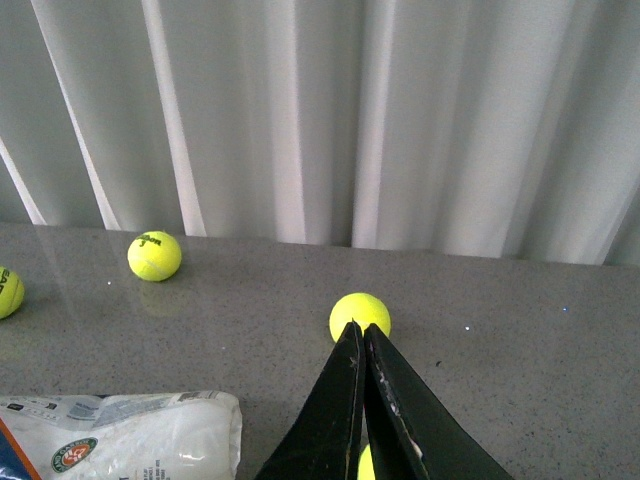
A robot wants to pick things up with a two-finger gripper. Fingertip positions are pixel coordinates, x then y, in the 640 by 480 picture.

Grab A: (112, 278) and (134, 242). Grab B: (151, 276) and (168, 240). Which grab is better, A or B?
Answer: B

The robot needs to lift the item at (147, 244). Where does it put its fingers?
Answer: [[123, 264], [185, 249]]

